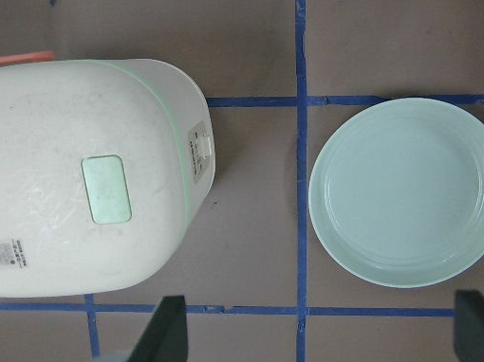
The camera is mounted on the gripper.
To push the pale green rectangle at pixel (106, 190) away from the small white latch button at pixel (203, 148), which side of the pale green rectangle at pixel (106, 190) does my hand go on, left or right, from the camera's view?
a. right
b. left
a
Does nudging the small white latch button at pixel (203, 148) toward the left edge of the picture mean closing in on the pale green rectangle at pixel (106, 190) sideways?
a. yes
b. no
a
